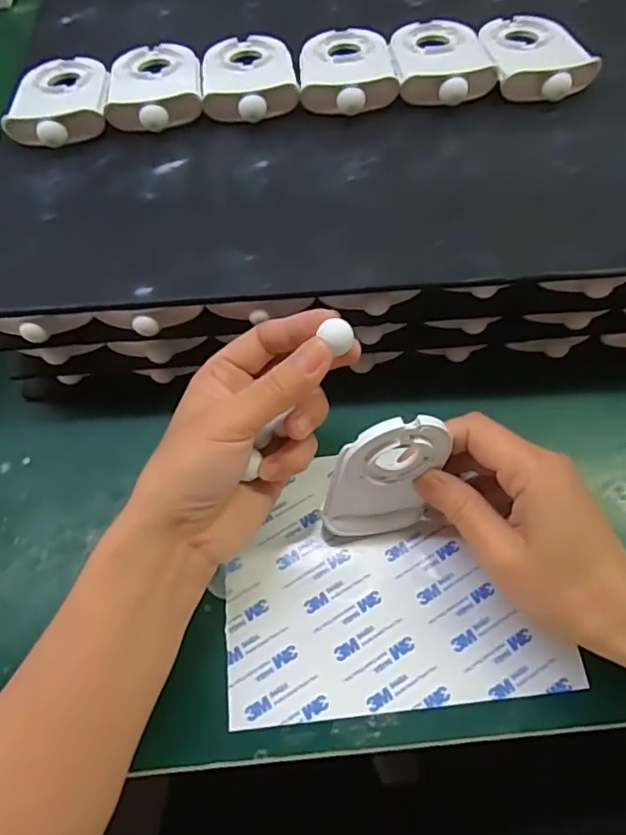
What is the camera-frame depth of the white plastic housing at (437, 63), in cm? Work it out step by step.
Edges: (395, 66), (496, 66)
Actual size parallel to the image plane: about 6.3 cm
Apparent size = 496 - 395 = 101 px
Focal length: about 560 px
Depth = focal length * actual size / apparent size = 560 * 6.3 / 101 = 34.9 cm
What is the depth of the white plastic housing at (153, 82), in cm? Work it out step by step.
Edges: (107, 89), (201, 88)
Actual size parallel to the image plane: about 5.8 cm
Apparent size = sqrt((201 - 107)^2 + (89 - 88)^2) = 94 px
Depth = focal length * actual size / apparent size = 560 * 5.8 / 94 = 34.6 cm
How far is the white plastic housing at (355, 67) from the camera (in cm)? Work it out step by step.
Edges: (299, 73), (396, 73)
Actual size parallel to the image plane: about 6.0 cm
Apparent size = 396 - 299 = 97 px
Depth = focal length * actual size / apparent size = 560 * 6.0 / 97 = 34.6 cm
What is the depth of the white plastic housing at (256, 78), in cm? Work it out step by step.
Edges: (202, 85), (298, 86)
Actual size parallel to the image plane: about 6.0 cm
Apparent size = sqrt((298 - 202)^2 + (86 - 85)^2) = 96 px
Depth = focal length * actual size / apparent size = 560 * 6.0 / 96 = 35.0 cm
